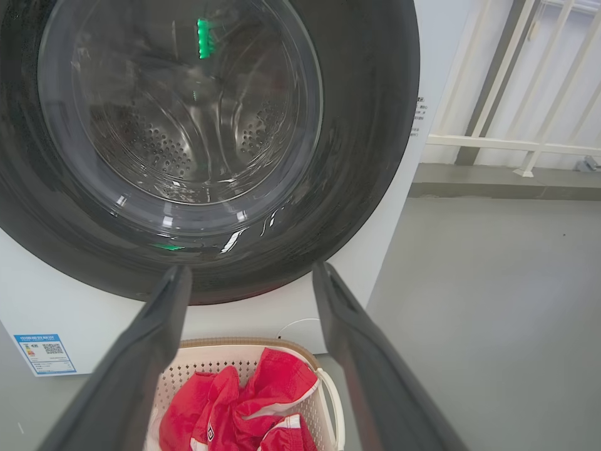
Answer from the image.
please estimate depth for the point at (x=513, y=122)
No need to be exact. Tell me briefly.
Seen from the camera, the point at (x=513, y=122) lies at a depth of 5 ft.
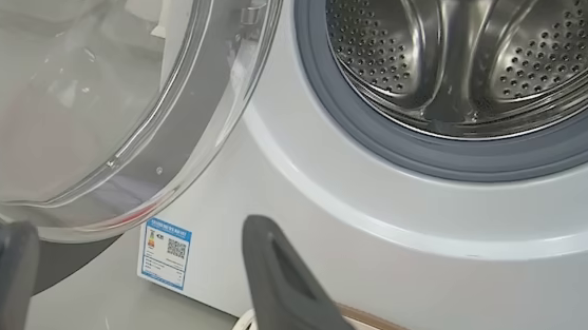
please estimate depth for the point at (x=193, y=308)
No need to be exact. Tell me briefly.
Seen from the camera, the point at (x=193, y=308) lies at a depth of 2 ft.
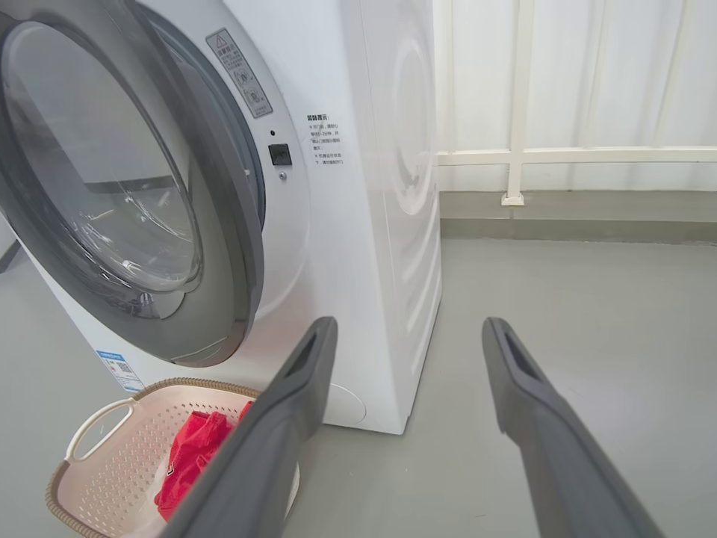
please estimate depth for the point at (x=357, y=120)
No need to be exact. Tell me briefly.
Seen from the camera, the point at (x=357, y=120) lies at a depth of 1 ft.
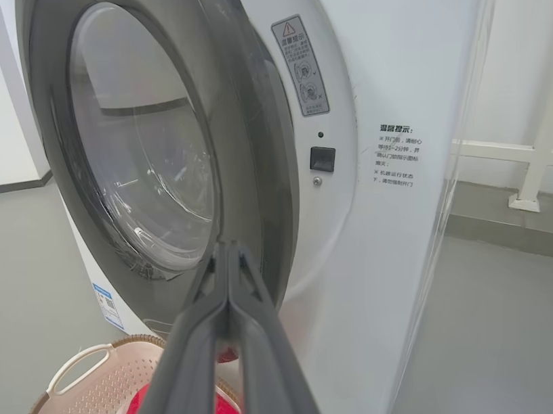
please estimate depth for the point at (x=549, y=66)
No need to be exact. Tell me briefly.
Seen from the camera, the point at (x=549, y=66) lies at a depth of 3 ft.
